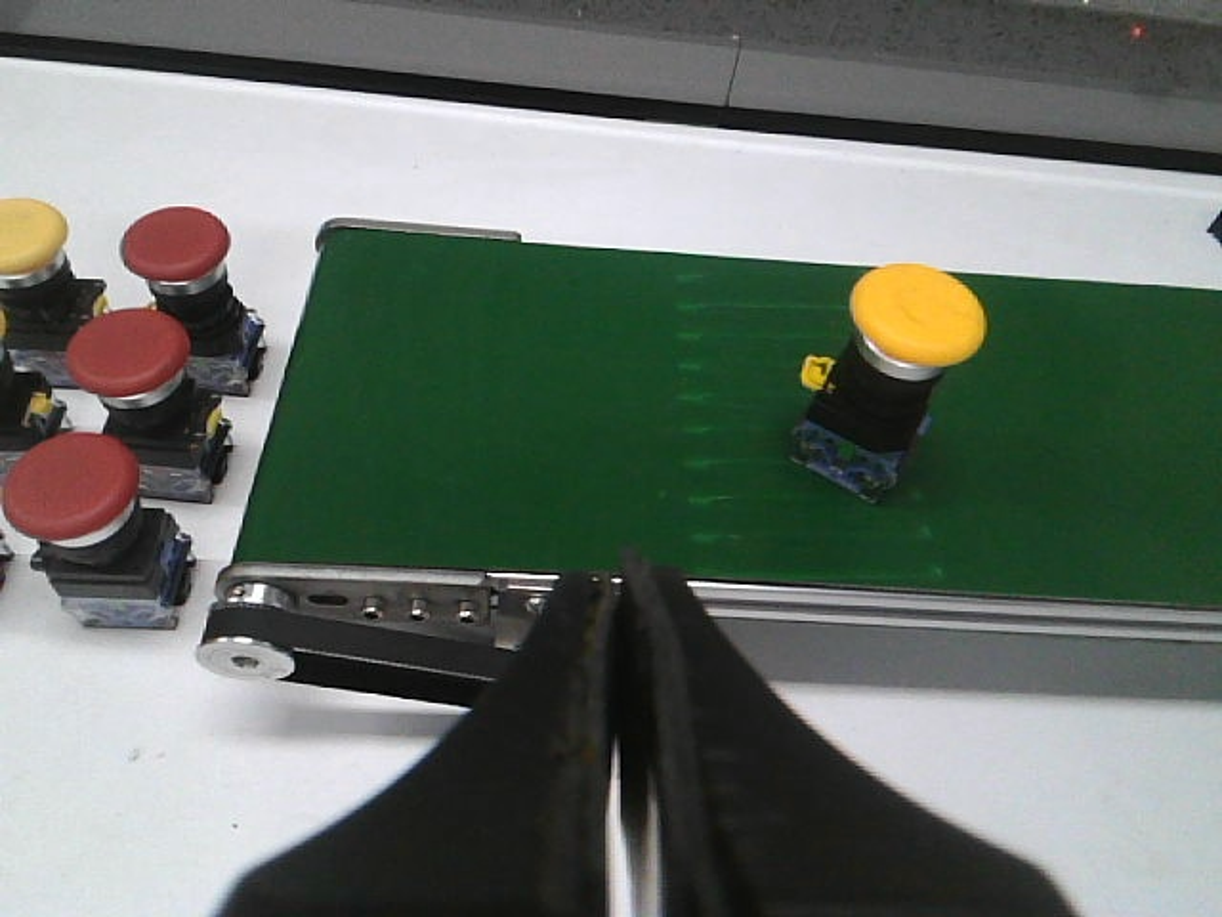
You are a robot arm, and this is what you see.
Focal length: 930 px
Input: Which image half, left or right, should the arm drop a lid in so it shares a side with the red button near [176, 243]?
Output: left
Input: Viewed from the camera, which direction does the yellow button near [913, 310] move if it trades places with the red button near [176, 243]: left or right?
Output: left
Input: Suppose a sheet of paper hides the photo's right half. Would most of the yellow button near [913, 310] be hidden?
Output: yes
